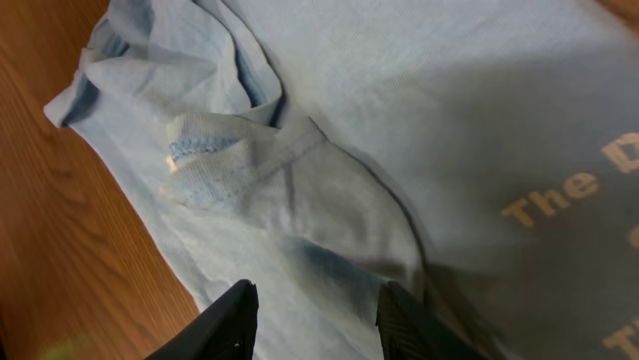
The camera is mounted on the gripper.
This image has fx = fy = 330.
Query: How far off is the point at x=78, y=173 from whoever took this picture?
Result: 23.0 cm or so.
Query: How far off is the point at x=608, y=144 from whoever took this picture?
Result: 7.5 cm or so.
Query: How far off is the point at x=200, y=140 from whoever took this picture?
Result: 10.6 cm or so.
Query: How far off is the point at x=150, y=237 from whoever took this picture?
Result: 19.3 cm or so.
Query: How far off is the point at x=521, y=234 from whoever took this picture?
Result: 8.9 cm or so.
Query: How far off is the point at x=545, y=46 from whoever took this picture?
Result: 8.3 cm or so.
